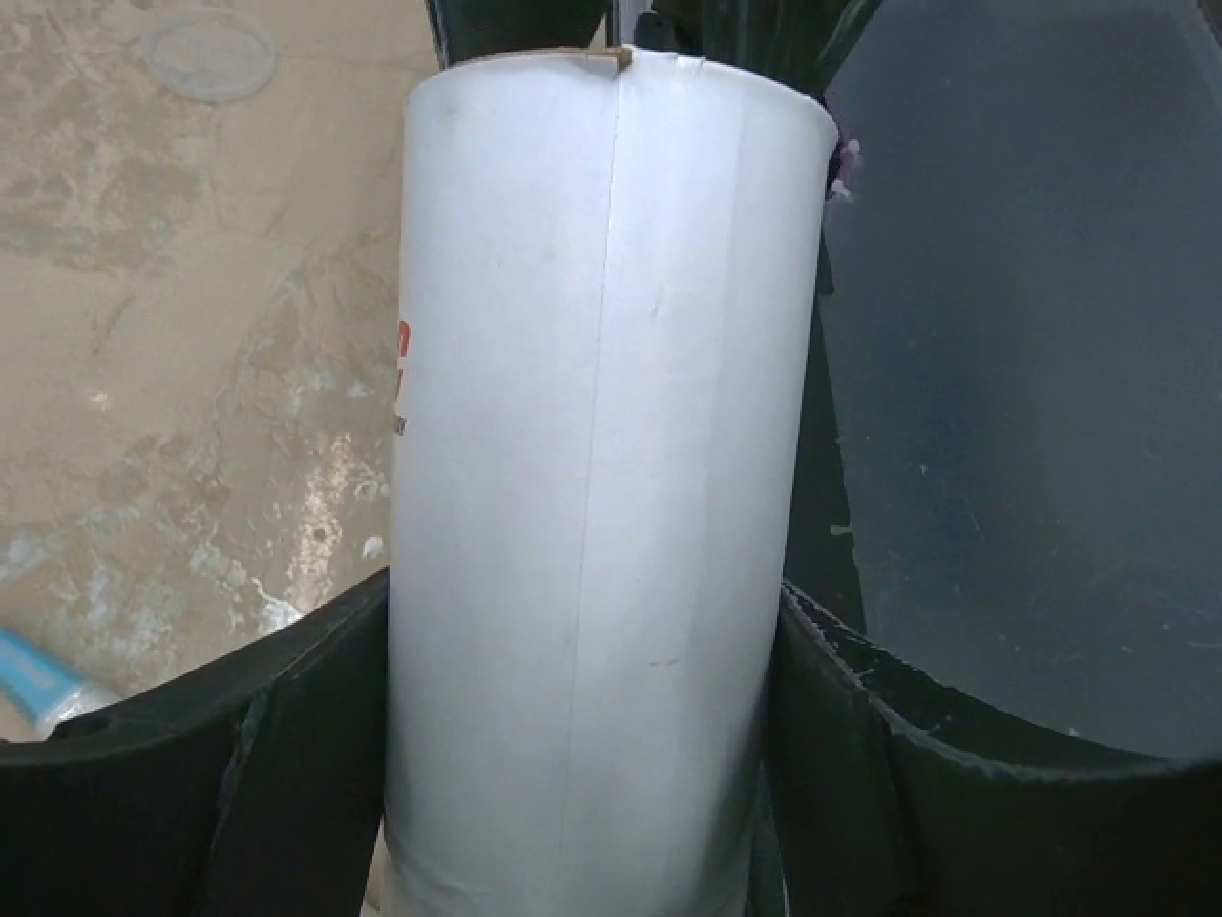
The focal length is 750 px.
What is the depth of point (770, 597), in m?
0.107
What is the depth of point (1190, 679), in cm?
37.1
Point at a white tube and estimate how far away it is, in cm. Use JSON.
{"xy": [613, 218], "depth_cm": 8.5}
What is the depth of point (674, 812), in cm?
9.8
